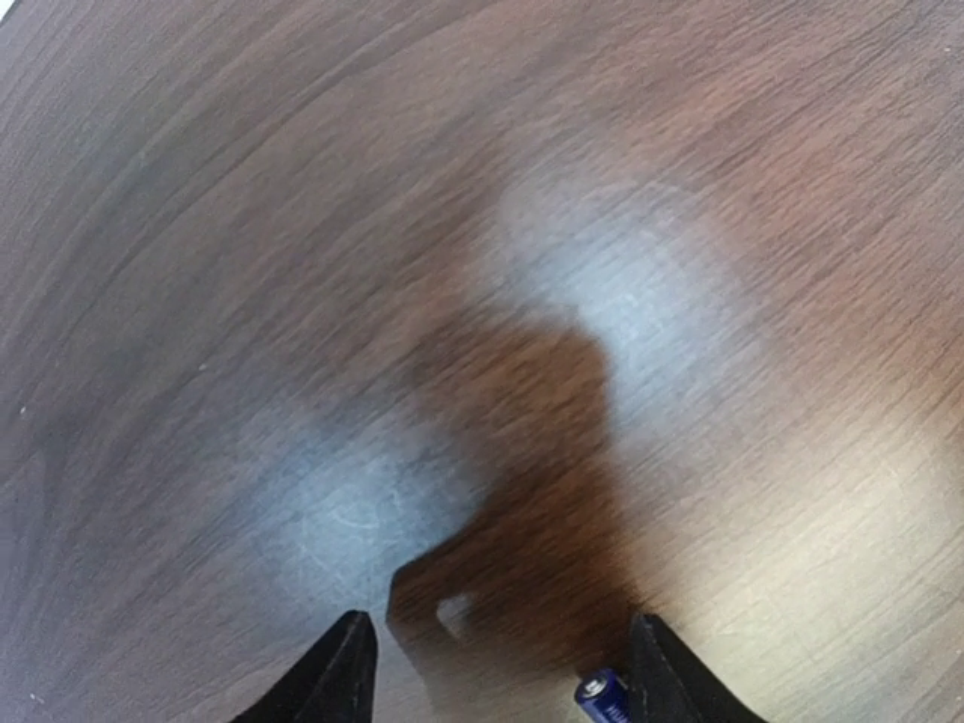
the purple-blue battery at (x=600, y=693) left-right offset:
right 2.2 cm
